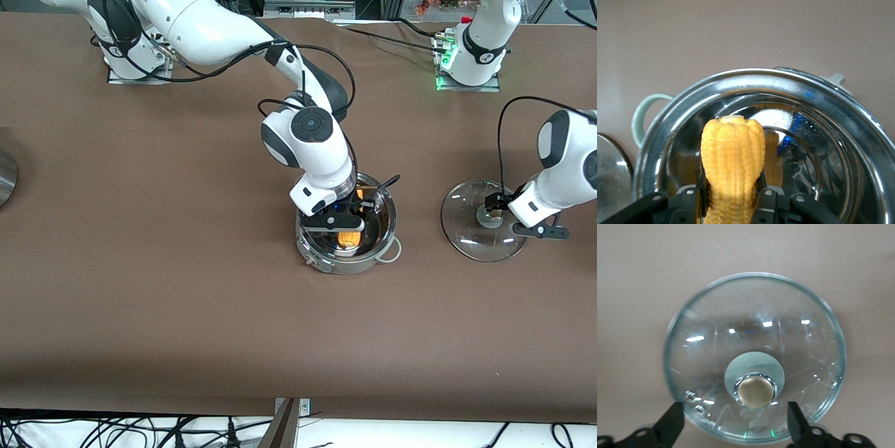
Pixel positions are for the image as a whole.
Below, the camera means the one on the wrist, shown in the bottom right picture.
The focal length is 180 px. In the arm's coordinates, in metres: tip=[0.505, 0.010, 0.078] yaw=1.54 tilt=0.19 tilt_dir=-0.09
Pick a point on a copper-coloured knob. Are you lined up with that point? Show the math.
Copper-coloured knob: at (756, 392)
Spot straight below the gripper: (737, 395)
Gap right in the image ≈ 0.019 m
Gap up in the image ≈ 0.003 m
Image right, in the arm's axes = (cos(yaw), sin(yaw)) = (cos(1.54), sin(1.54)) = (0.031, 1.000)
Image up, in the arm's axes = (-sin(yaw), cos(yaw)) = (-1.000, 0.031)
Move = gap right × image right + gap up × image up = 0.019 × (0.031, 1.000) + 0.003 × (-1.000, 0.031) = (-0.002, 0.019) m
New position = tip + move = (0.505, 0.010) + (-0.002, 0.019) = (0.503, 0.029) m
Length of the move = √((-0.002)² + 0.019²) = 0.019 m
Lined up (within 0.02 m)? 0.019 < 0.02, so yes
